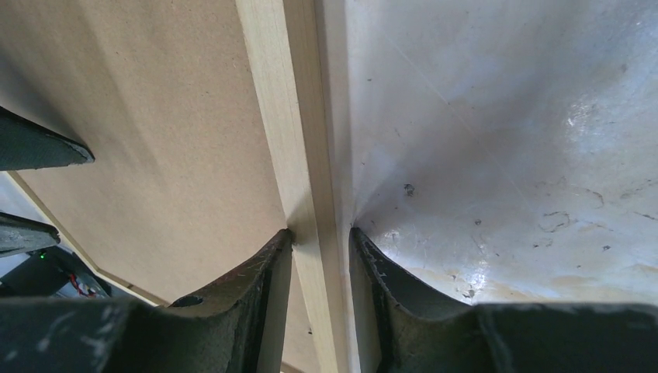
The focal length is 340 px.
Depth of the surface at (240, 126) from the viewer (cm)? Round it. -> 13 centimeters.
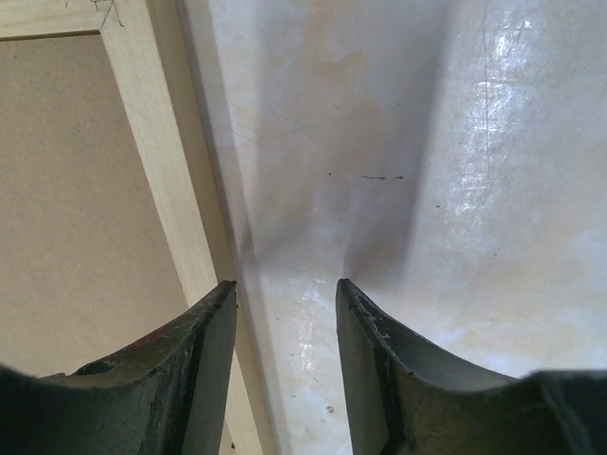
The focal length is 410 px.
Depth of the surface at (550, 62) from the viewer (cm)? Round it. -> 10 centimeters.
